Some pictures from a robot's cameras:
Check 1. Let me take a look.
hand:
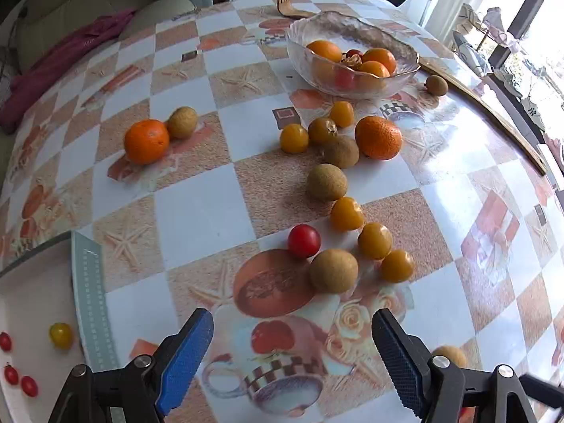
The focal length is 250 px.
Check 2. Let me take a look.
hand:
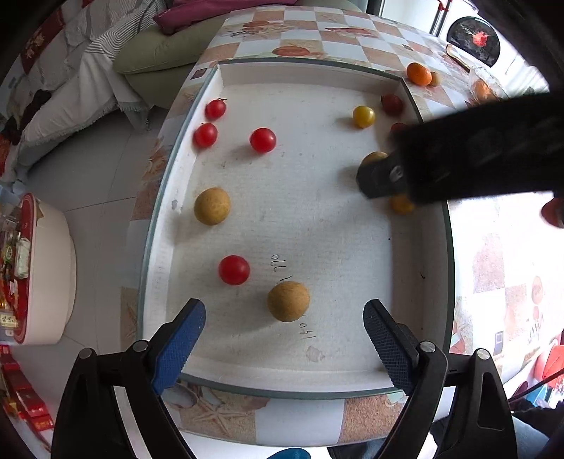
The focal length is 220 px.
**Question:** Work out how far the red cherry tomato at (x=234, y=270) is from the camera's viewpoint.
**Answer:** 13.5 cm.

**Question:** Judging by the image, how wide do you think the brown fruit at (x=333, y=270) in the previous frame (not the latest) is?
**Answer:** 2.9 cm.

